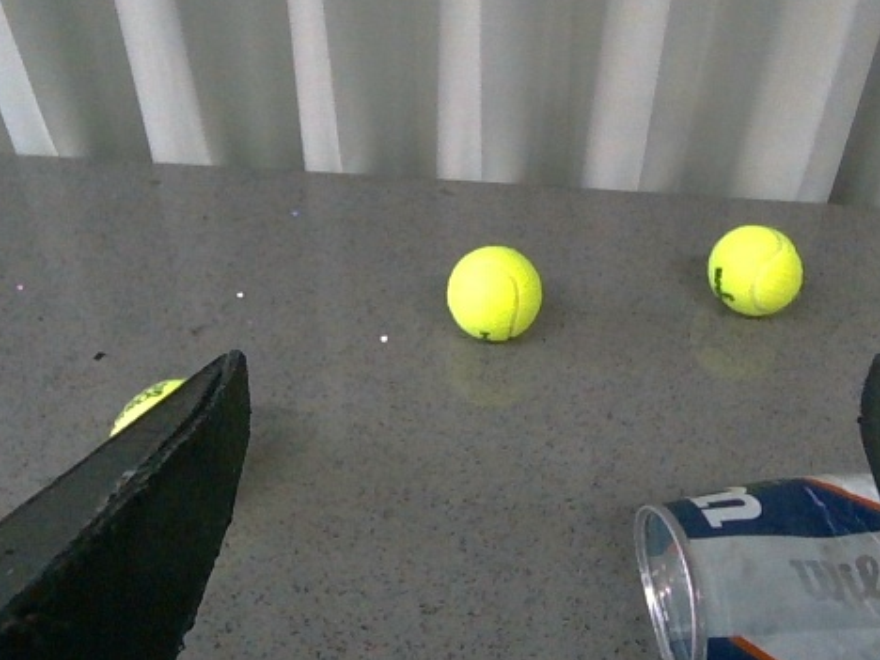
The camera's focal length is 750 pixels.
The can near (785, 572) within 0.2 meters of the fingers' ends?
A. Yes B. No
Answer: B
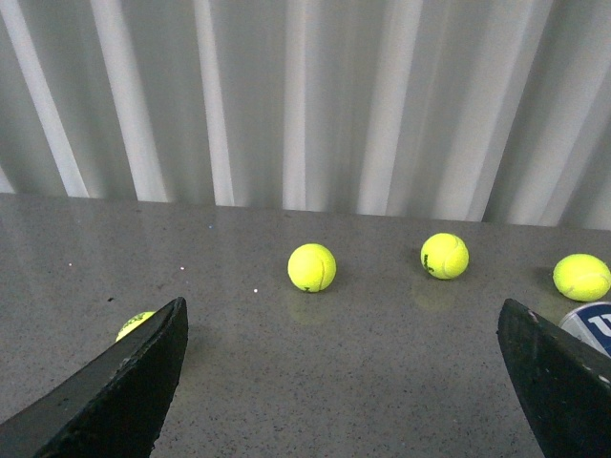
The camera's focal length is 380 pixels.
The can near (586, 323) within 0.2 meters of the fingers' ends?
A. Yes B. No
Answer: B
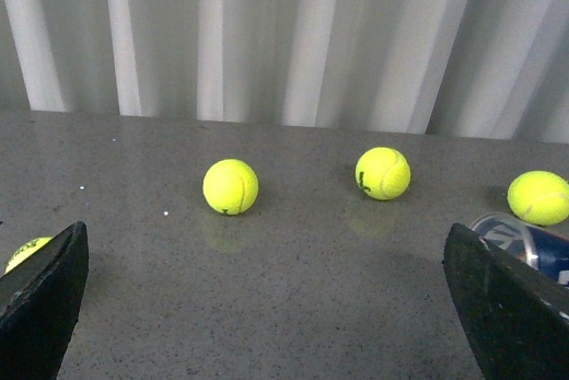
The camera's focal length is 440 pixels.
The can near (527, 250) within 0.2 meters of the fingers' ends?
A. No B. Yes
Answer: A
